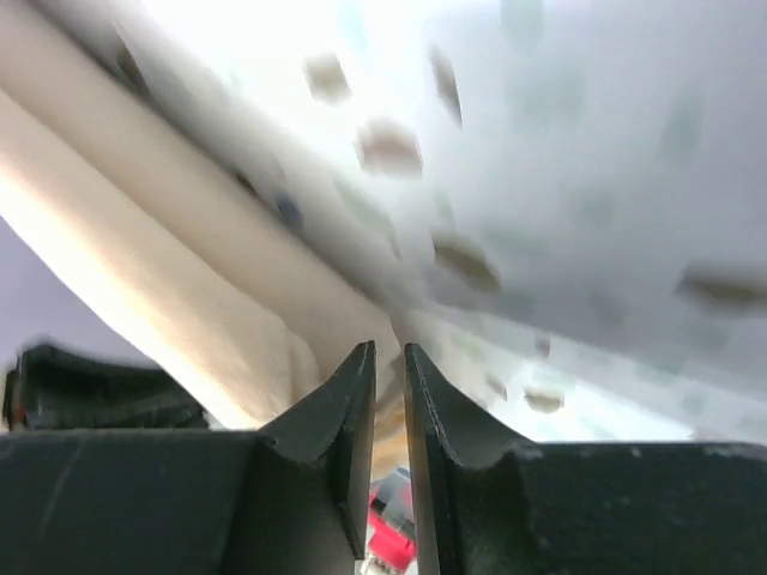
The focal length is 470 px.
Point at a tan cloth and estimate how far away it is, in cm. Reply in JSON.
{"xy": [187, 268], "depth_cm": 13.5}
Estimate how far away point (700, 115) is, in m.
0.065
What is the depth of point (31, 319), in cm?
67.5
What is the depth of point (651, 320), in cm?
10.4
